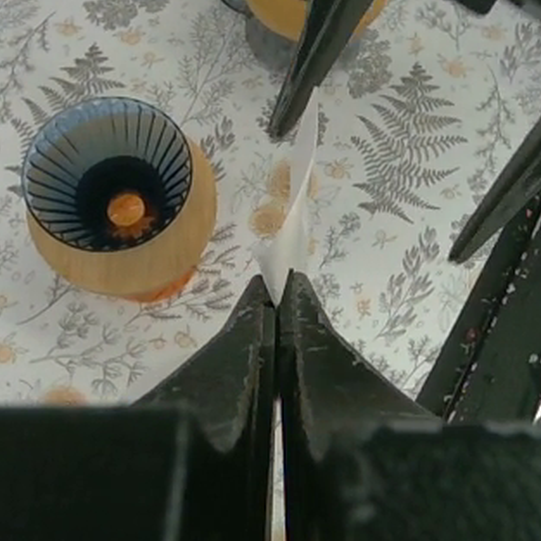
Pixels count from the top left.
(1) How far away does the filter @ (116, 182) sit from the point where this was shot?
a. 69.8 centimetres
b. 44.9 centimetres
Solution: b.
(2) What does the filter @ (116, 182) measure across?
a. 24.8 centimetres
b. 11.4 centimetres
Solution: b.
